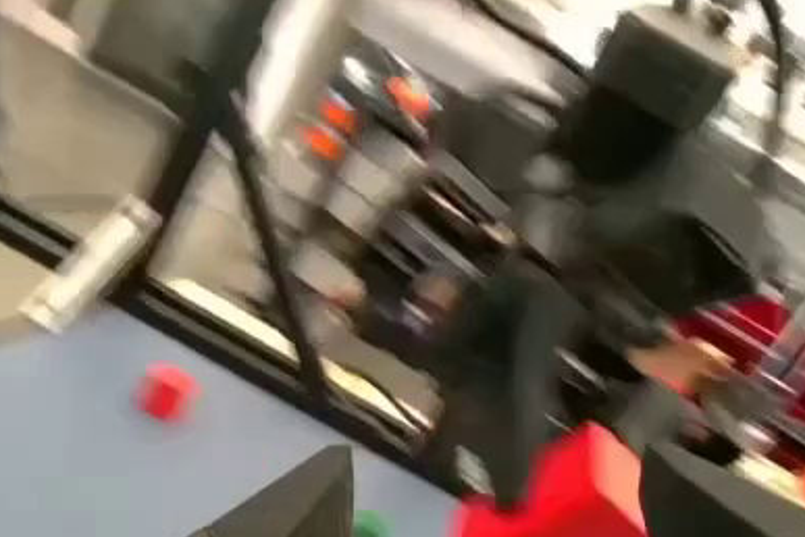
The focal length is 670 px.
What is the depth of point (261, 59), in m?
0.587
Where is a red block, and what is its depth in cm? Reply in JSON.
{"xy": [167, 384], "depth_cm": 50.3}
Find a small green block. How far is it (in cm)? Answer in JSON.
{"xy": [371, 527], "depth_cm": 50.3}
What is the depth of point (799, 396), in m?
3.645
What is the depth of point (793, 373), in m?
3.677
